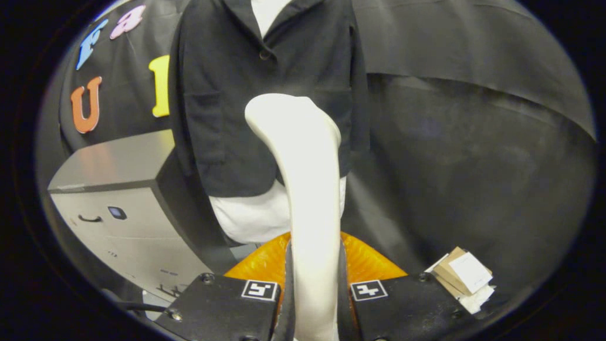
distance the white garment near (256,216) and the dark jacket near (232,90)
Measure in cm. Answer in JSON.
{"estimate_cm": 30.5}
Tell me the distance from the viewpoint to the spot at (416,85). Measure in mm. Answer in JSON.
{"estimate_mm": 467}
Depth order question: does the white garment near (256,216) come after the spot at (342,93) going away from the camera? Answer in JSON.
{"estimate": true}
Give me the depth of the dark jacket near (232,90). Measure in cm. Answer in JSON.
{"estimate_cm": 27.3}
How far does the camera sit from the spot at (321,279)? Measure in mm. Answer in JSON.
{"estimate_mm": 96}
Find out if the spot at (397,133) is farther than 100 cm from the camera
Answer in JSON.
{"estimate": false}
